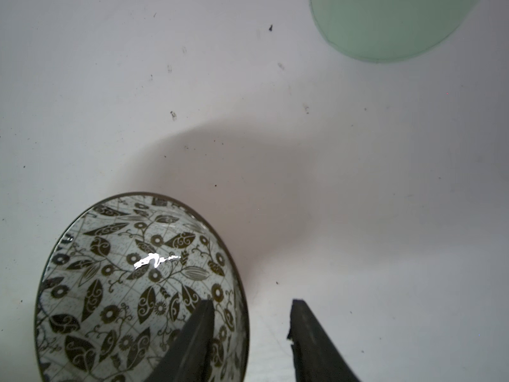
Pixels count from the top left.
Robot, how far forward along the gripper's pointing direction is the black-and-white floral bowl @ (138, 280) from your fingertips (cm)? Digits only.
4.7
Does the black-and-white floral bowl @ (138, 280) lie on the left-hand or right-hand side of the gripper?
left
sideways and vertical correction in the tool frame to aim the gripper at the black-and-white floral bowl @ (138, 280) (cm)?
left by 8.0 / down by 3.6
